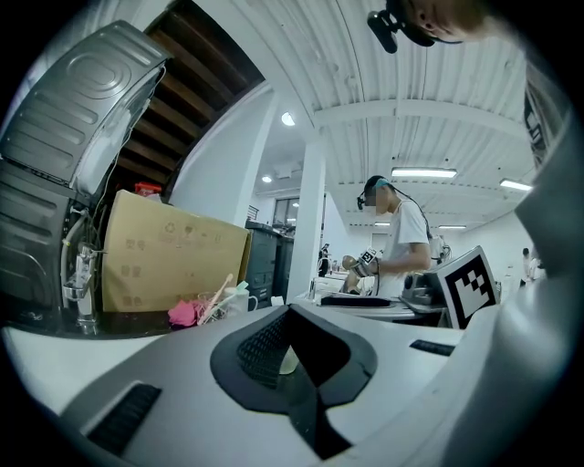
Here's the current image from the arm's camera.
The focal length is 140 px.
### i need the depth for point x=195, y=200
111 centimetres

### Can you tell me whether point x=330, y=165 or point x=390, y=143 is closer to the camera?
point x=390, y=143

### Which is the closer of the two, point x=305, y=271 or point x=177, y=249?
point x=177, y=249

